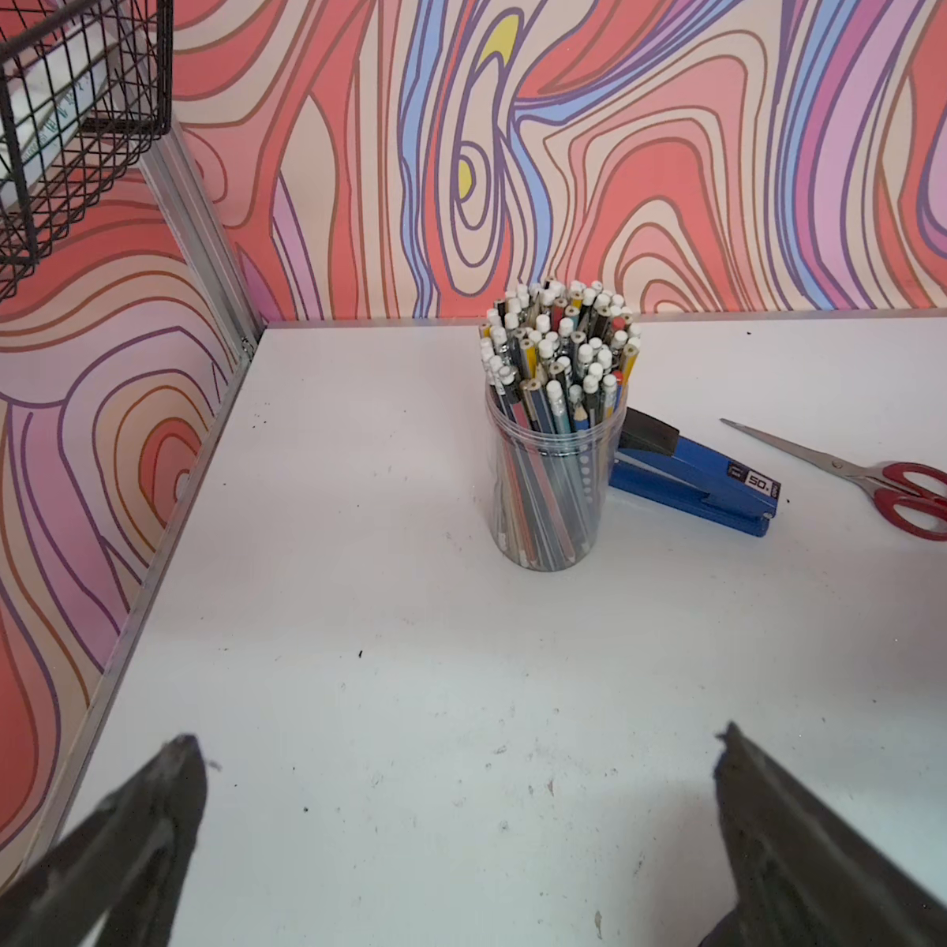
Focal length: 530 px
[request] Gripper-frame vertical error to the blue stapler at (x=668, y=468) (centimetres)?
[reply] down 9.7 cm
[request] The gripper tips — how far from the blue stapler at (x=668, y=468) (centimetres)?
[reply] 35.5 cm
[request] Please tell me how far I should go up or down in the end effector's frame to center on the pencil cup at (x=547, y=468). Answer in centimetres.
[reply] down 5.6 cm
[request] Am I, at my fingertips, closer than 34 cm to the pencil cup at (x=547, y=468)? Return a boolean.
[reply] true
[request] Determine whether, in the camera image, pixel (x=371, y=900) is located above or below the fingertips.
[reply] below
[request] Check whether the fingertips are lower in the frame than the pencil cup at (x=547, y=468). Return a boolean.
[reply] true
